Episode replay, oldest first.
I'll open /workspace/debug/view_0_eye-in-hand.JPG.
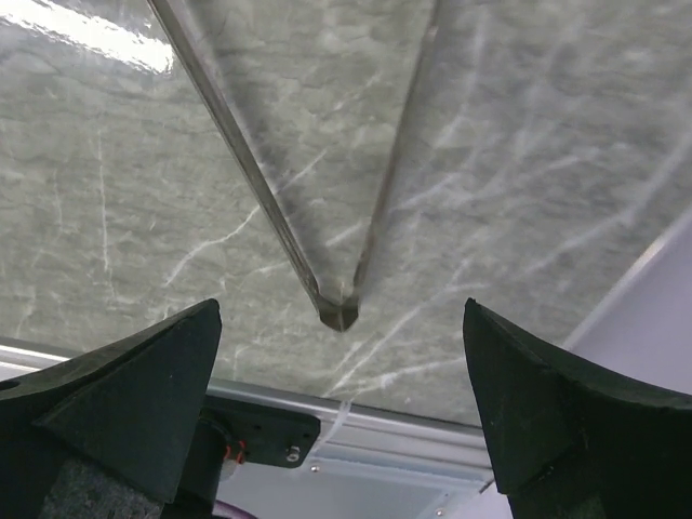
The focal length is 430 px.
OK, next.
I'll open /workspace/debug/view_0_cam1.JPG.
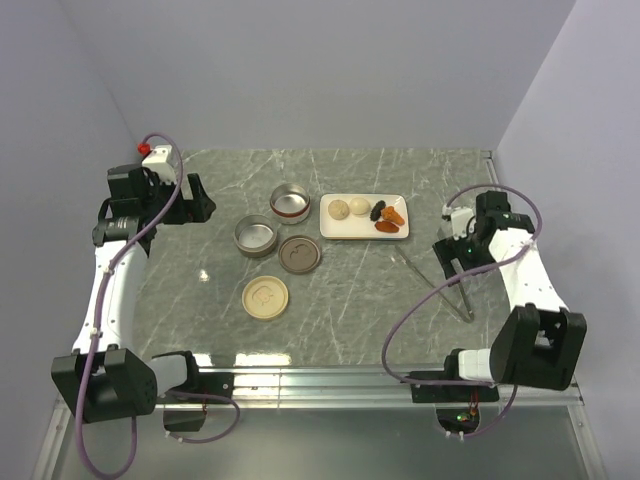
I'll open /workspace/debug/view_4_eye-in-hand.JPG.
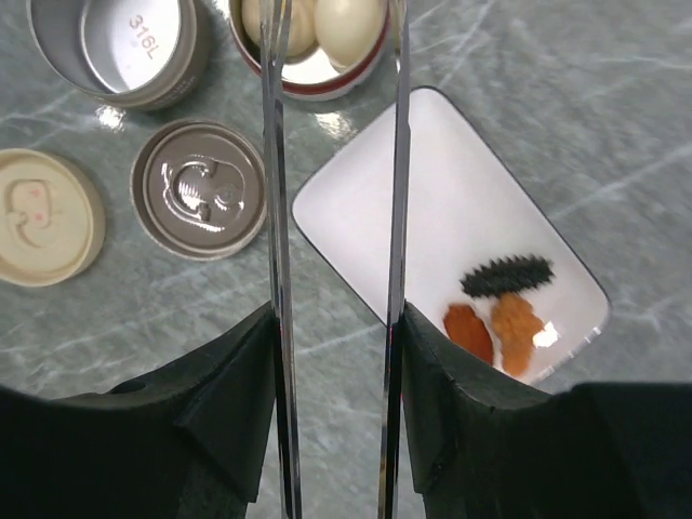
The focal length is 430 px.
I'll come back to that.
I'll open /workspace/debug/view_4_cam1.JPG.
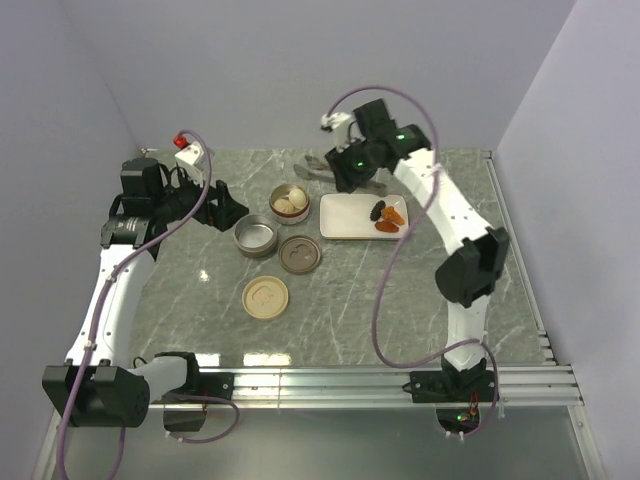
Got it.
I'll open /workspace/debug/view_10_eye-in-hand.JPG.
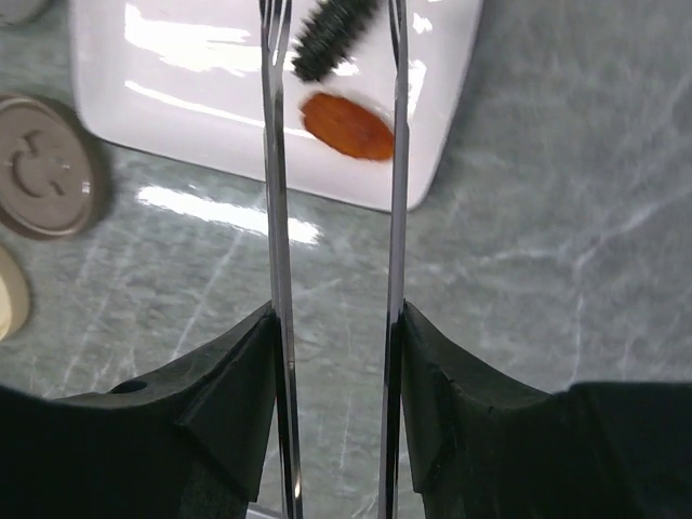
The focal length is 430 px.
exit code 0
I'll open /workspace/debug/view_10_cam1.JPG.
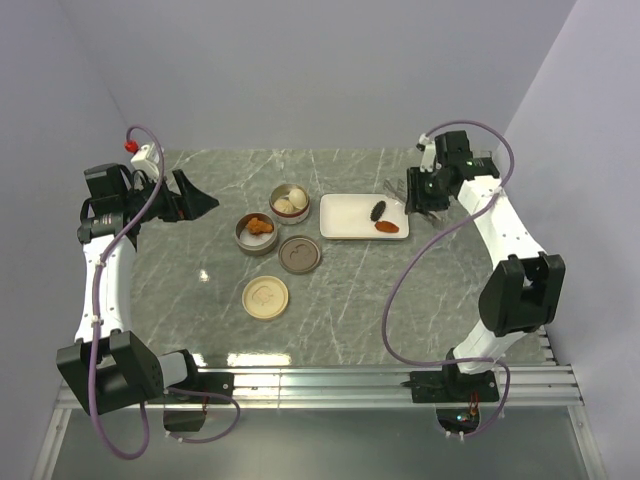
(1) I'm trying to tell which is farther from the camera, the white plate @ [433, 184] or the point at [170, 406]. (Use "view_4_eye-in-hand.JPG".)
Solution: the white plate @ [433, 184]
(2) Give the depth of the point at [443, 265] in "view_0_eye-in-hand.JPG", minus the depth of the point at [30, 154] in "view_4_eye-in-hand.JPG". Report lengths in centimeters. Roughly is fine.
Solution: -9 cm
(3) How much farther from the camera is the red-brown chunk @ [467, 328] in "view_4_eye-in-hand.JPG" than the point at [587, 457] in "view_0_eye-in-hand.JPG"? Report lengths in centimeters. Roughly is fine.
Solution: 29 cm
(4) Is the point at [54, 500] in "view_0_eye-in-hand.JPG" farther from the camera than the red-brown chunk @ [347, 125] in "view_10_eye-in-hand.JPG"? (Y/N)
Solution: N
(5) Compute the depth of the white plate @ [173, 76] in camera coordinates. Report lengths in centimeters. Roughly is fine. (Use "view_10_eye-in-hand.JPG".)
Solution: 29 cm
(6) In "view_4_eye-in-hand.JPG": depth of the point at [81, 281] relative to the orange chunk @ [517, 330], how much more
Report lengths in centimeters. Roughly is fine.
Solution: 5 cm
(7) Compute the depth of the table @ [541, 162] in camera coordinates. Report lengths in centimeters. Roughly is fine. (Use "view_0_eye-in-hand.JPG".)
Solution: 22 cm
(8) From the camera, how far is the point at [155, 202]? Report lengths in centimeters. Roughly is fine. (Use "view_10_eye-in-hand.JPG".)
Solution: 34 cm
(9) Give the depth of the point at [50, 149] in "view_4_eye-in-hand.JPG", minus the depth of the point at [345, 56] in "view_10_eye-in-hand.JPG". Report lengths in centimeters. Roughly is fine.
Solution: 10 cm
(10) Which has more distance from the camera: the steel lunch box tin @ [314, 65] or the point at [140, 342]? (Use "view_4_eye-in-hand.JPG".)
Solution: the point at [140, 342]
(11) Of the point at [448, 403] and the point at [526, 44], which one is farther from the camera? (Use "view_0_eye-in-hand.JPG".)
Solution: the point at [448, 403]
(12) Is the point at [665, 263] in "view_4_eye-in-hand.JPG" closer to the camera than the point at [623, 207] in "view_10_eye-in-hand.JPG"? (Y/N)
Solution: N
